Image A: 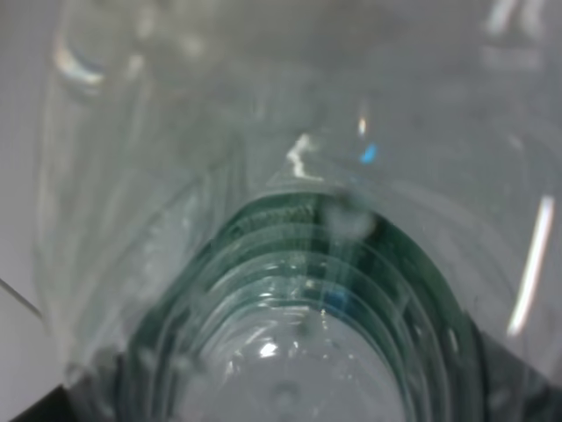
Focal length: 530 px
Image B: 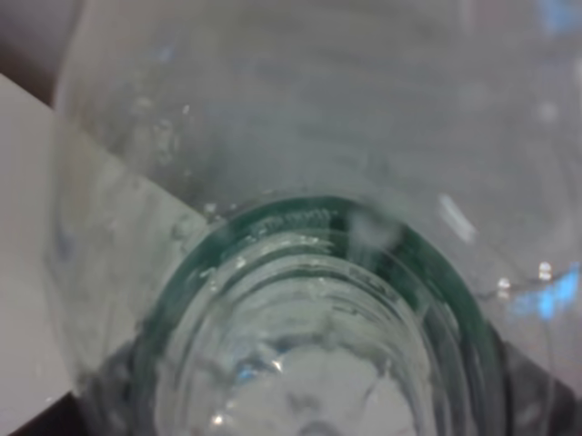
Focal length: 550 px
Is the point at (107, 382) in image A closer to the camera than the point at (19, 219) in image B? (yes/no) yes
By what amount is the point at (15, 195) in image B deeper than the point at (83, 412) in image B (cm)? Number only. 15.3
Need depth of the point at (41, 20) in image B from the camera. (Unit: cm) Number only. 27.3
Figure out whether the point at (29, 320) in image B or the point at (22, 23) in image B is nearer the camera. point at (29, 320) in image B
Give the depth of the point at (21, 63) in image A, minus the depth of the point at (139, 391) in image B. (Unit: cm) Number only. 14.6
